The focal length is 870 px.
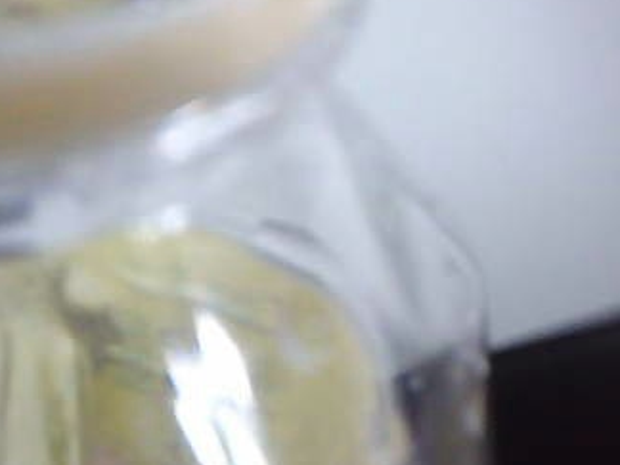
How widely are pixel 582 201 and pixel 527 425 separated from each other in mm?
137

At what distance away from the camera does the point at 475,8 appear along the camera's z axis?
0.354m

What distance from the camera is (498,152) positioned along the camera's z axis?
0.341 m

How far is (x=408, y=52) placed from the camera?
35.6 centimetres

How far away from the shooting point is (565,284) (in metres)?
0.325

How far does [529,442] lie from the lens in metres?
0.215

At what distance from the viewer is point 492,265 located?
13.07 inches

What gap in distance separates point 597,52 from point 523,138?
43 millimetres

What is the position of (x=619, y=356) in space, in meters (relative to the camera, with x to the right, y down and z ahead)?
(0.073, 0.029, 0.216)

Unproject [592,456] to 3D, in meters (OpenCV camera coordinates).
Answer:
(0.065, 0.051, 0.212)

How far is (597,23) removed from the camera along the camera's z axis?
1.119 ft

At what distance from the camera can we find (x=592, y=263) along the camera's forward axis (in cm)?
32.5

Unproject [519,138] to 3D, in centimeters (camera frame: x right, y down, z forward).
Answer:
(8.0, -3.6, 34.0)

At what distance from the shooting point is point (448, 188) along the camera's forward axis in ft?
1.120
